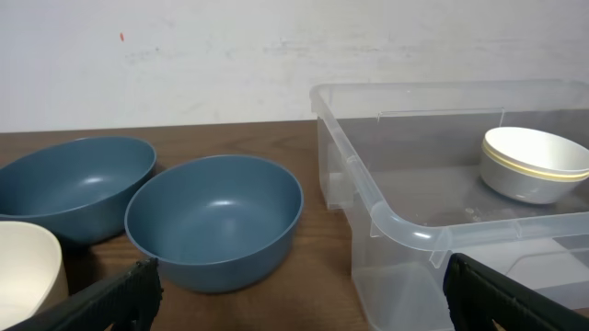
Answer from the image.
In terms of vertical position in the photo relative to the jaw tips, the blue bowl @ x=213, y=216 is further up.
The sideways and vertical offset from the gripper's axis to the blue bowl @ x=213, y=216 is 9.5 centimeters left and 13.3 centimeters down.
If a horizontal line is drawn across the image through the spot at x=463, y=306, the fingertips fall above it.
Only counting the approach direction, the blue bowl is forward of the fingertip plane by 21.5 centimeters.
